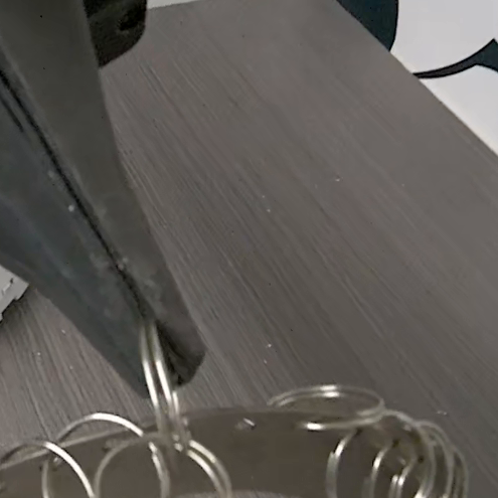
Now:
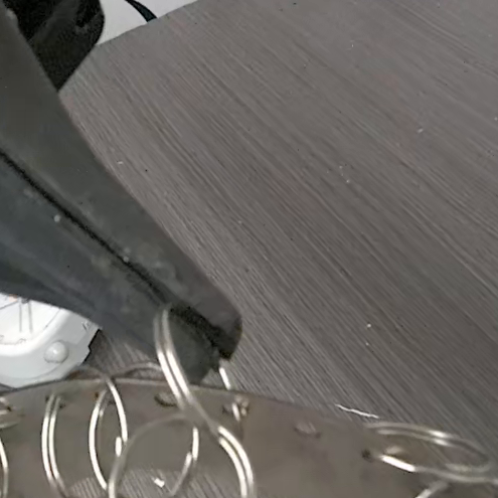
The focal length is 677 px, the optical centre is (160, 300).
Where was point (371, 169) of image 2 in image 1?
[291, 204]
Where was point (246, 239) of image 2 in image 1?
[168, 243]
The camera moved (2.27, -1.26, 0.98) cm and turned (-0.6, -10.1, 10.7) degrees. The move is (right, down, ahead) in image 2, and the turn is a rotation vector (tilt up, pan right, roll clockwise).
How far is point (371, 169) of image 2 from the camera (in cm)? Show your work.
Same point in image 1: (291, 204)
Lens distortion: small, but non-square pixels can throw off triangulation
Estimated depth: about 48.8 cm
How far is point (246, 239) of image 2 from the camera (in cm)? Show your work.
Same point in image 1: (168, 243)
Lens distortion: small
Corrected for the turn = (168, 243) rotated by (0.6, 10.1, -10.7) degrees = (277, 223)
Shift in x = 277 - 246 = 31 px
Pixels from centre = 277 - 160 = 117 px
Depth = (focal length * move right - pixels from centre * move ahead) / shift = (677 * 2.27 - 117 * 0.98) / 31 = (1536.79 - 114.66) / 31 = 1422.13 / 31 = 45.9 cm
